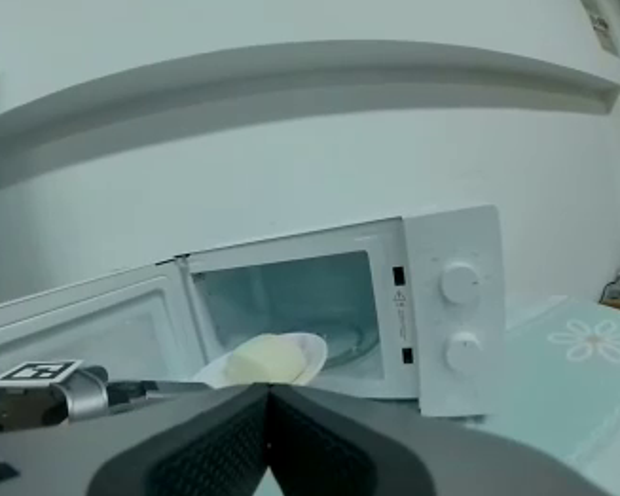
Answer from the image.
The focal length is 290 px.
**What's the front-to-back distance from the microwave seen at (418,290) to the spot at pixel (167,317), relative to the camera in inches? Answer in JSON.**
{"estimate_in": 3.9}

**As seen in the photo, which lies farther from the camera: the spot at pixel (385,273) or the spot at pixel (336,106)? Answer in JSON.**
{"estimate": "spot at pixel (336,106)"}

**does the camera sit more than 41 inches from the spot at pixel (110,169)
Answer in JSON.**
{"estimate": false}

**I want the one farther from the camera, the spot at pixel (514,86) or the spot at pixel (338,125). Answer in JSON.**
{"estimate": "spot at pixel (514,86)"}

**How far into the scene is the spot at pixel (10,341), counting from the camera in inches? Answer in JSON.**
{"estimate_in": 7.9}

